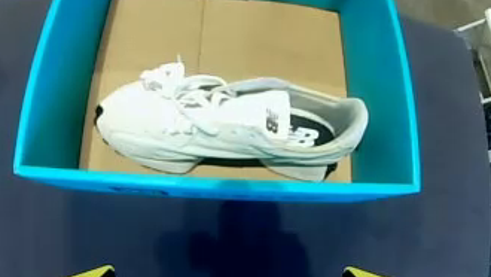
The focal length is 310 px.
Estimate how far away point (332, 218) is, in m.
0.39
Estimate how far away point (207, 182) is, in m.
0.24
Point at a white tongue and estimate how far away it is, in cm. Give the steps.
Position in the image: (264, 109)
Edge pixels: (214, 115), (289, 115)
Apparent size = 289 - 214 = 75 px
True size ≈ 7.0 cm
Depth = focal length × true size / apparent size = 310 × 7.0 / 75 = 28.9 cm
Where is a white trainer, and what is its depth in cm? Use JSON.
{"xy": [171, 121], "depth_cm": 29.9}
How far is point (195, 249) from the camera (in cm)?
36.5
